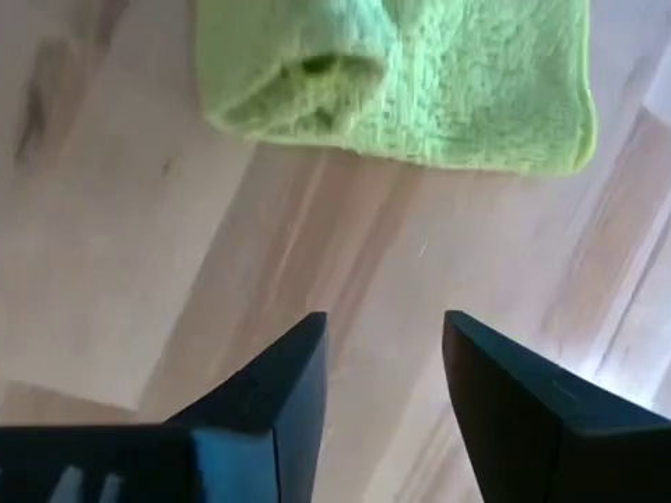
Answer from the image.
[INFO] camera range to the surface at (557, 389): 6.7 cm
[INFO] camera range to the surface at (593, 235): 18.4 cm
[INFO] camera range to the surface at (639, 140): 18.5 cm
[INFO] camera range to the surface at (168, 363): 13.0 cm
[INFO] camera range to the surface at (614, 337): 20.0 cm
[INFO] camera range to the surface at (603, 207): 18.4 cm
